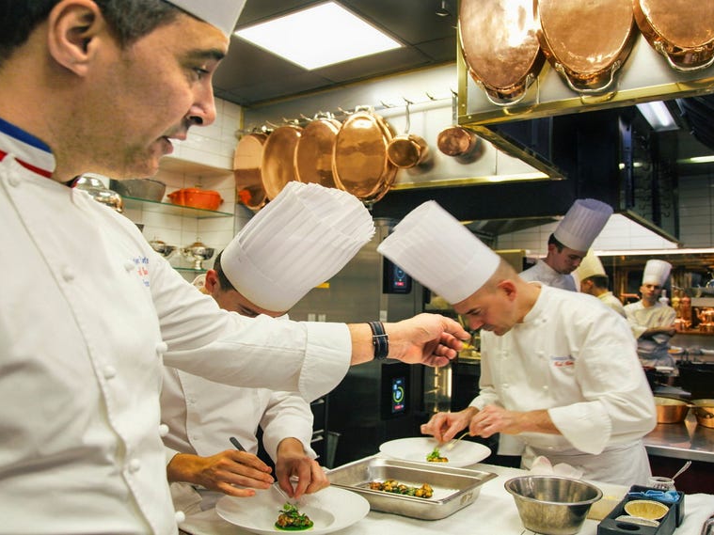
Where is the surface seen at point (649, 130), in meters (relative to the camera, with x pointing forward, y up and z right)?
(5.26, 1.14, 2.43)

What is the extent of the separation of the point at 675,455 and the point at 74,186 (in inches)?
114

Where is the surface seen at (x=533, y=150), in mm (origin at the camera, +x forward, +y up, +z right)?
(3208, 594, 900)

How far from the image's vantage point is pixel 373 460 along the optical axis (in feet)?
7.19

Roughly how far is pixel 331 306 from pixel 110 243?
3.69m

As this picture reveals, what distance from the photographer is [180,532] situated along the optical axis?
1.56 metres

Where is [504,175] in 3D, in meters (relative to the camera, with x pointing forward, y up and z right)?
(4.10, 0.60, 0.96)

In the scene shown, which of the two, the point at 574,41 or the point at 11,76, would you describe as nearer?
the point at 11,76

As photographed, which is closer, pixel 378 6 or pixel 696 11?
pixel 696 11

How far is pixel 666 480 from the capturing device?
187cm

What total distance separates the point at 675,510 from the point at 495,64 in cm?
156

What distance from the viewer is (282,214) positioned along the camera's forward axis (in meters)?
2.04

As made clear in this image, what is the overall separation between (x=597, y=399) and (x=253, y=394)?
129 cm

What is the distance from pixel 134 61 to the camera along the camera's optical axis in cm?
88

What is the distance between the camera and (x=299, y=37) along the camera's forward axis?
3.81 meters

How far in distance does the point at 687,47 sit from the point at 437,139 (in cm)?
231

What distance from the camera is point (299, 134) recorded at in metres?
4.71

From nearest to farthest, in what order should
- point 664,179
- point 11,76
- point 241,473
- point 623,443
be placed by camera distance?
point 11,76, point 241,473, point 623,443, point 664,179

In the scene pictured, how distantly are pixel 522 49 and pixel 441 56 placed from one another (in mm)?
2022

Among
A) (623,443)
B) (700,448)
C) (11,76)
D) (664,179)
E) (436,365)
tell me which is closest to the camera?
(11,76)

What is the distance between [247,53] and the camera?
405cm

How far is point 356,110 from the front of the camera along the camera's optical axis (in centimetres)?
453
